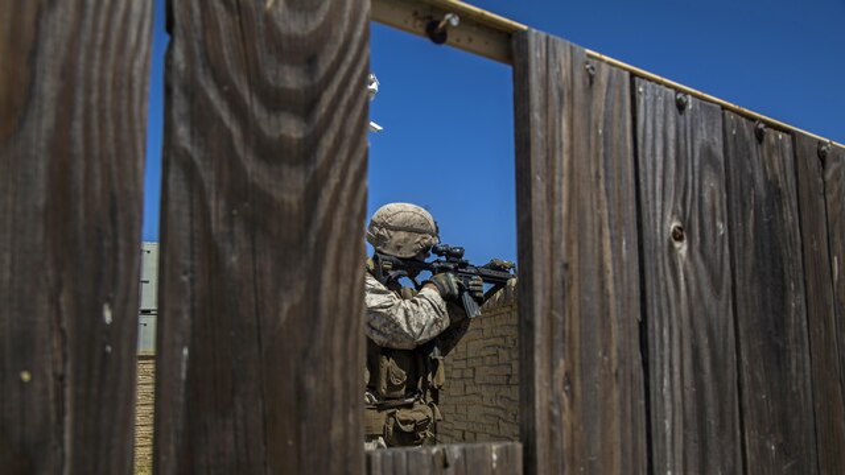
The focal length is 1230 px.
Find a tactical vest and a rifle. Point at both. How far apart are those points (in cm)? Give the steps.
Tactical vest: pixel (403, 391), depth ~ 459.2 cm
Rifle: pixel (450, 265), depth ~ 480.7 cm
Difference in the image plane ~ 49.7 cm
Depth difference = 480.7 - 459.2 = 21.5 cm
Straight-line distance = sqrt(difference in the image plane**2 + depth difference**2) = sqrt(49.7**2 + 21.5**2) = 54.2 cm
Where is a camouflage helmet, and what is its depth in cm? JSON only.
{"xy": [402, 230], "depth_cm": 472.7}
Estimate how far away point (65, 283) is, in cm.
219.1
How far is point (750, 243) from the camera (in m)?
2.639
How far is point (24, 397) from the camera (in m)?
2.168
